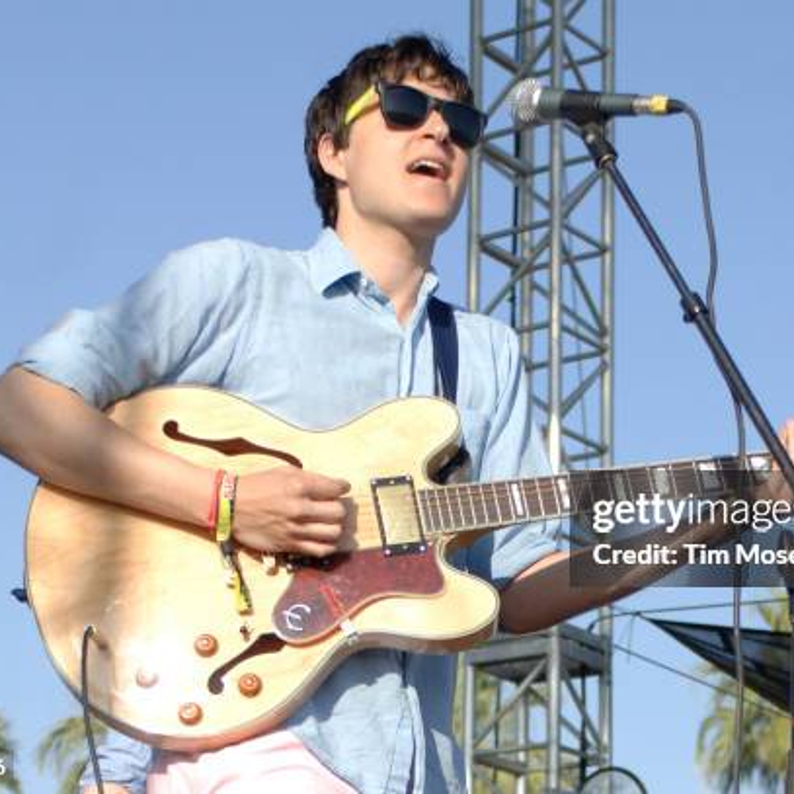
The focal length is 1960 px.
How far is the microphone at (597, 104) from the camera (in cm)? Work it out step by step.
Edge pixels: (507, 101), (684, 104)
Physical span across the line of sight ≈ 37.9 cm
Apparent span = √((684 - 507)² + (104 - 101)²) = 177 px
Distance from the camera = focal length × physical span / apparent span = 1960 × 37.9 / 177 = 419.7 cm
